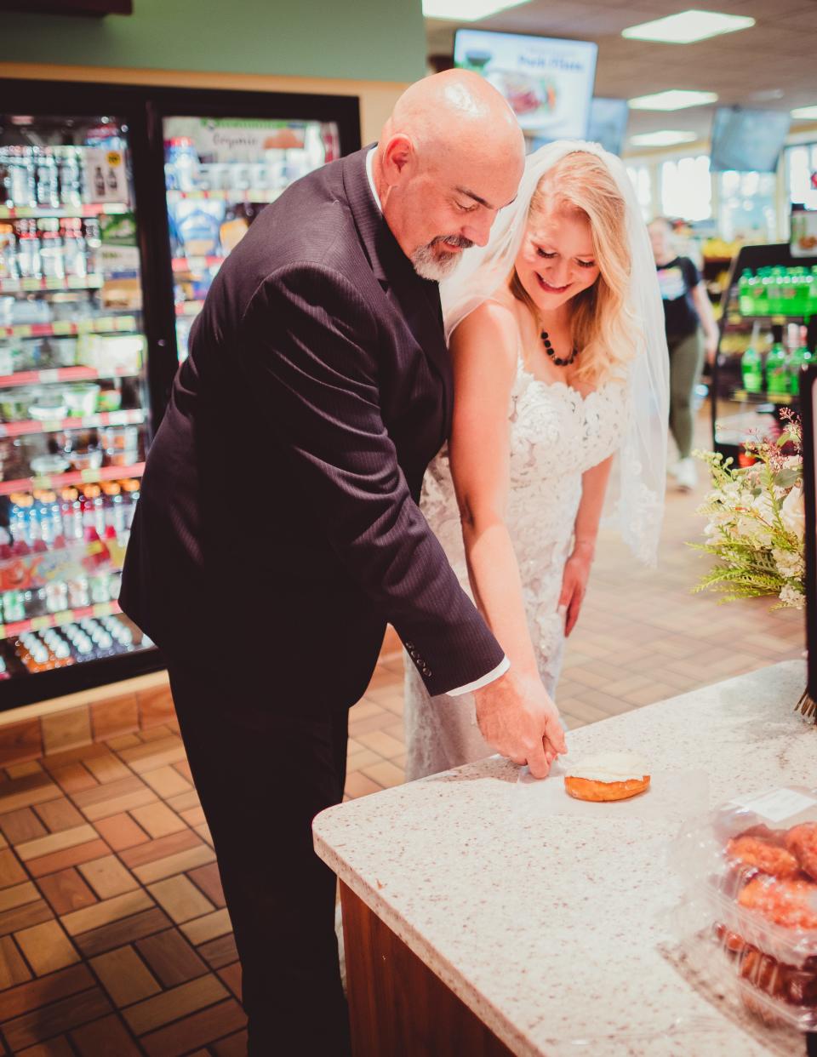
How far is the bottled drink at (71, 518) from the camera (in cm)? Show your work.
Endpoints: (68, 488), (75, 542)
Physical size ≈ 21.4 cm
Size in the image = √((75 - 68)² + (542 - 488)²) = 54 px
Focal length ≈ 990 px
Depth = focal length · physical size / size in the image = 990 · 21.4 / 54 = 392.3 cm
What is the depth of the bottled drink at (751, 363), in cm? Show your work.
Endpoints: (751, 333), (755, 394)
Physical size ≈ 39.3 cm
Size in the image = √((755 - 751)² + (394 - 333)²) = 61 px
Depth = focal length · physical size / size in the image = 990 · 39.3 / 61 = 637.8 cm
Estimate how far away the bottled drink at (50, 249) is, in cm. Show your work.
Endpoints: (49, 219), (54, 280)
Physical size ≈ 22.7 cm
Size in the image = √((54 - 49)² + (280 - 219)²) = 61 px
Depth = focal length · physical size / size in the image = 990 · 22.7 / 61 = 368.4 cm
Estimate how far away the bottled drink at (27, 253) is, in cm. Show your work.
Endpoints: (26, 220), (29, 279)
Physical size ≈ 21.3 cm
Size in the image = √((29 - 26)² + (279 - 220)²) = 59 px
Depth = focal length · physical size / size in the image = 990 · 21.3 / 59 = 357.4 cm
